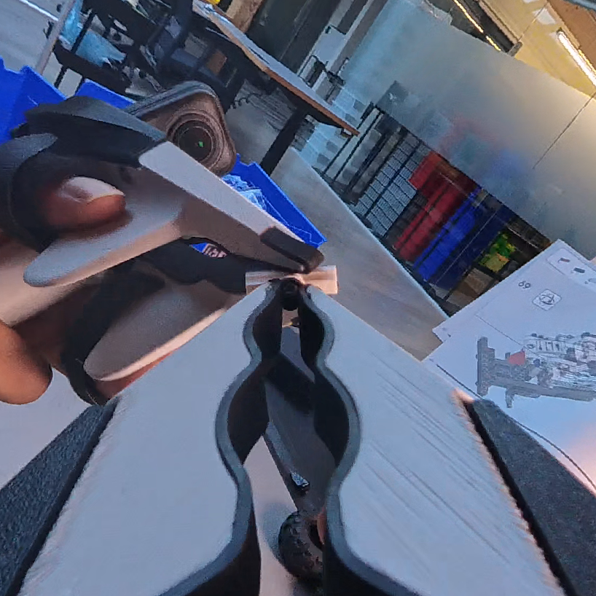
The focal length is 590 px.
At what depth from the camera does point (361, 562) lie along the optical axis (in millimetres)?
68

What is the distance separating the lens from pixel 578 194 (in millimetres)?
4209

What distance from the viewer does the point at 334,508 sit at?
0.076m

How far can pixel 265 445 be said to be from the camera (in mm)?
507

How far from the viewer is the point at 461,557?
0.069 m

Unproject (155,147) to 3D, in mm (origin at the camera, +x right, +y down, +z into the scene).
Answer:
(-42, -44, 180)

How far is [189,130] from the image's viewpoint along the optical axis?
11.06 inches

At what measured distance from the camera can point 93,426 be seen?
89 mm

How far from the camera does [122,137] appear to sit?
7.26 inches

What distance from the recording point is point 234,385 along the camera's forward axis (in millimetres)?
99
